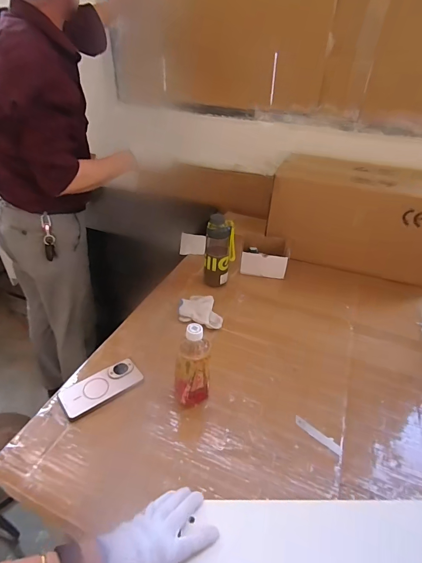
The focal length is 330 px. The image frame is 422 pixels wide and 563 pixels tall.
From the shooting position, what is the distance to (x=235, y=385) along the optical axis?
730 millimetres

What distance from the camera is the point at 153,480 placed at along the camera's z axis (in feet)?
1.836

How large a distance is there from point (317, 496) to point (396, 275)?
769mm

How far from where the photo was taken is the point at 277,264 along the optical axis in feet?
3.477

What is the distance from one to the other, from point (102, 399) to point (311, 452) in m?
0.419

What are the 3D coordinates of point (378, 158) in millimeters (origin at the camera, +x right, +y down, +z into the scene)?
(691, -508, 1371)

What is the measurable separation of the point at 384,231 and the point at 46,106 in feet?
3.295

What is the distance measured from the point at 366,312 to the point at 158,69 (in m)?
1.348

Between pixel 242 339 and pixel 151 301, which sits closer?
pixel 242 339

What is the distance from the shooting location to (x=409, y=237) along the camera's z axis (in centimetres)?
102.8

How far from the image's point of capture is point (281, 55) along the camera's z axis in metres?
1.292

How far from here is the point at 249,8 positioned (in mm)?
1271

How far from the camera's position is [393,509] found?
1.707 feet

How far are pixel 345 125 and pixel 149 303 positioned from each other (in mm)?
1052

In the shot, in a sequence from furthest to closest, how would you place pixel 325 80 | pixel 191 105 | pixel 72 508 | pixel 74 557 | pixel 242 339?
pixel 191 105, pixel 325 80, pixel 242 339, pixel 72 508, pixel 74 557

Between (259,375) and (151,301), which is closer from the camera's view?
(259,375)

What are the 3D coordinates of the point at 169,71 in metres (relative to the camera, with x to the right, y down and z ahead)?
(-0.185, -0.935, 1.480)

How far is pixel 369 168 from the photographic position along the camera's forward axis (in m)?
1.206

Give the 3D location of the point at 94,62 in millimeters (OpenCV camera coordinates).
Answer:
(-519, -975, 1480)

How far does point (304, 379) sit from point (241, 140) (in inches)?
44.56

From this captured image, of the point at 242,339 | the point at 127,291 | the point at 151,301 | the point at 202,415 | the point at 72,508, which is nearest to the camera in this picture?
the point at 72,508

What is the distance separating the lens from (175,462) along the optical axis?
58.1 cm

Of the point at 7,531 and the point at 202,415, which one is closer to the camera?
the point at 202,415
